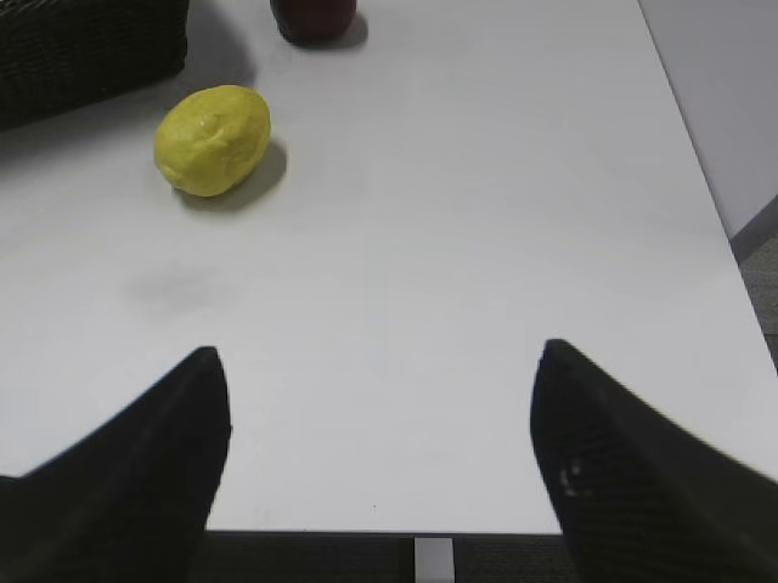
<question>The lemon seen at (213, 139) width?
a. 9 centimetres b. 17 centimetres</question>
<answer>a</answer>
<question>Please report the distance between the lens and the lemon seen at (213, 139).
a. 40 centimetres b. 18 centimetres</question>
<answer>a</answer>
